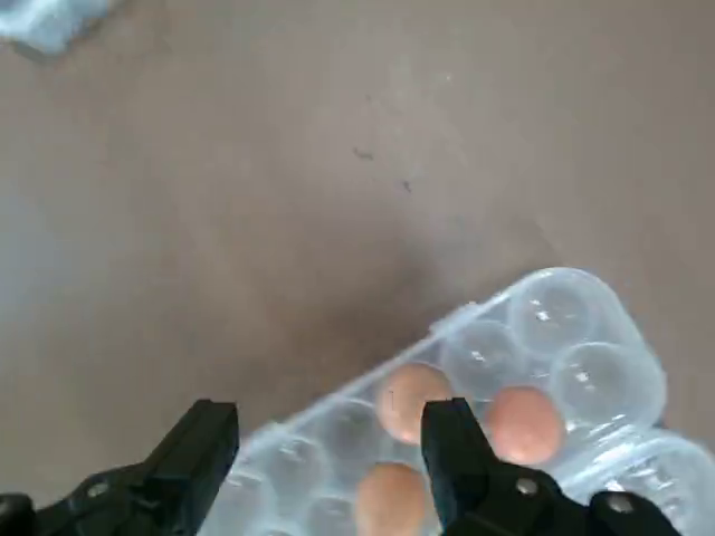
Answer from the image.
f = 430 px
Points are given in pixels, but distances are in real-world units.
> Let me check the distance from the point at (632, 333) to the point at (104, 376).
~35.3 centimeters.
> which is nearer, the point at (353, 323) or the point at (632, 333)
The point at (632, 333).
> Answer this for the image: the point at (294, 380) closer to the camera than the point at (603, 456)?
No.
> closer one? the point at (104, 376) / the point at (492, 422)
The point at (492, 422).
